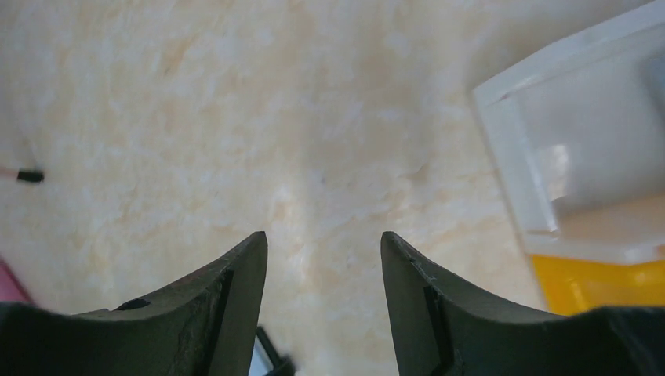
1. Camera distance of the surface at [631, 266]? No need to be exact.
Roughly 7 inches.
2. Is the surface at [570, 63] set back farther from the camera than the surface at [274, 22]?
No.
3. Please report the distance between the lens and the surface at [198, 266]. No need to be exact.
Roughly 16 inches.
